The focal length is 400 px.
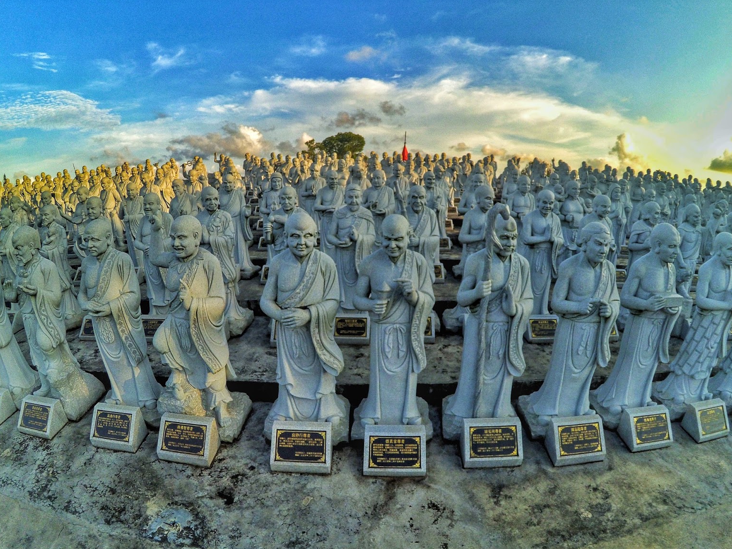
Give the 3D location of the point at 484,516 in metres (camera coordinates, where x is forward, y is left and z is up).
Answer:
(4.88, -1.46, -2.99)

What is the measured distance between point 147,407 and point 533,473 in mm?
5881

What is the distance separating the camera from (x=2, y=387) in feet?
22.0

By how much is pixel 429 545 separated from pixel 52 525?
462 centimetres

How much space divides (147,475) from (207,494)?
3.22 ft

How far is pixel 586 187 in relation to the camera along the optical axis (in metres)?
17.4

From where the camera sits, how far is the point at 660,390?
264 inches

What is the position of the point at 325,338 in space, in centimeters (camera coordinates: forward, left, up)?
(544, 56, -88)

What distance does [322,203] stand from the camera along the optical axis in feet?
38.2

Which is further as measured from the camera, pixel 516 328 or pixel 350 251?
pixel 350 251

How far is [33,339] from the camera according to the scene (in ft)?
20.0

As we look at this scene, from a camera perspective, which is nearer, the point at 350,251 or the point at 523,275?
the point at 523,275

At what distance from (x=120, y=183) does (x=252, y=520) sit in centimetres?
2175

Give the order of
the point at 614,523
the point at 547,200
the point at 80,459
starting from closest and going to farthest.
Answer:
the point at 614,523, the point at 80,459, the point at 547,200

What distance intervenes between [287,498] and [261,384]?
7.55 ft

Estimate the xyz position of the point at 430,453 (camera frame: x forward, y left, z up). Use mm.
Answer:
(5798, -940, -2629)

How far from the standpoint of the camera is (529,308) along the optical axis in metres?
5.20

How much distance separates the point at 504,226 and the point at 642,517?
3.98 meters

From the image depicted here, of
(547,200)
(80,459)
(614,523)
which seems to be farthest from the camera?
(547,200)

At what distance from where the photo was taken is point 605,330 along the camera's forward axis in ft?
17.9

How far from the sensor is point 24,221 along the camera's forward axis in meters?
11.7

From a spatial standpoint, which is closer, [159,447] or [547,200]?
[159,447]

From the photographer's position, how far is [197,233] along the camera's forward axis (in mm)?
5312
